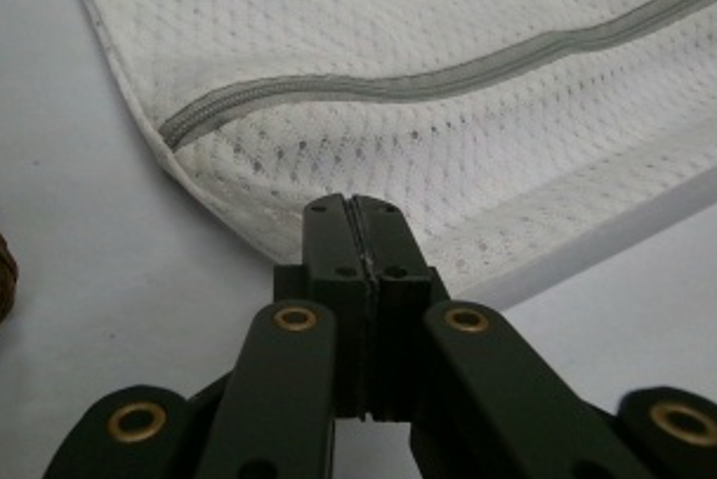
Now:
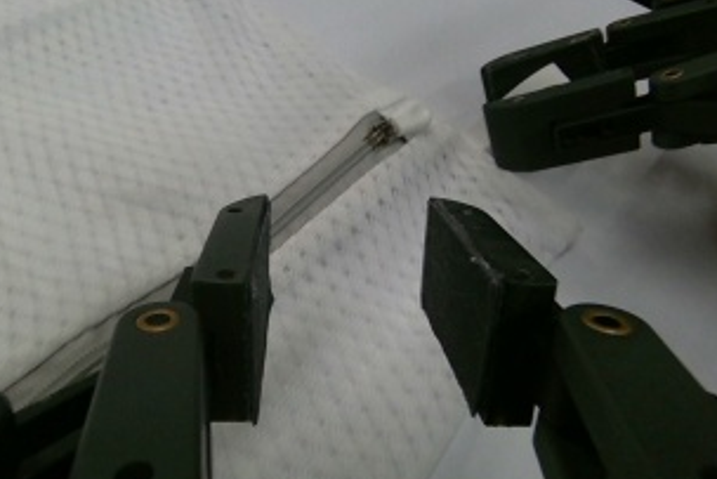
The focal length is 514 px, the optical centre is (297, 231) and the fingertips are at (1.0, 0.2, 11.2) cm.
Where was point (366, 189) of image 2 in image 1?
[716, 14]
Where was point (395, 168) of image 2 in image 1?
out of view
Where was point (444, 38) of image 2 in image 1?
out of view
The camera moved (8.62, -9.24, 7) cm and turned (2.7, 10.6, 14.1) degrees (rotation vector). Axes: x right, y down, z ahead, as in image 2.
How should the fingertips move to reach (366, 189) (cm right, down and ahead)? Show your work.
In image 1: (716, 14)
Lens distortion: small
With the camera's turn undone = (716, 14) rotated by (-2.7, -10.6, -14.1) degrees = (520, -9)
Parallax in y = -9 - 189 = -198 px
Pixels from centre = -9 - 231 = -240 px
Depth = (focal length * move down - pixels from centre * move ahead) / parallax = (514 * (-9.24) - (-240) * 7) / (-198) = (-4749.36 - (-1680)) / (-198) = -3069.36 / (-198) = 15.5 cm
Right of the camera = (x - centre x) * depth / focal length = (366 - 297) * 15.5 / 514 = 2.1 cm
Down from the camera = (y - centre y) * depth / focal length = (189 - 231) * 15.5 / 514 = -1.3 cm
From the fingertips = (right, down, depth) - fingertips = (2.1, -1.3, 15.5) - (1.0, 0.2, 11.2) = (1.1, -1.5, 4.3) cm
Between the fingers? no
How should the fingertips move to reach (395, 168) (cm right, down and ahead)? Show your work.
In image 1: out of view, so can't triangulate
Depth by eye ~ 17.0 cm
Right of the camera = (x - centre x) * depth / focal length = (395 - 297) * 17.0 / 514 = 3.2 cm
Down from the camera = (y - centre y) * depth / focal length = (168 - 231) * 17.0 / 514 = -2.1 cm
From the fingertips = (right, down, depth) - fingertips = (3.2, -2.1, 17.0) - (1.0, 0.2, 11.2) = (2.2, -2.3, 5.8) cm
Between the fingers? no
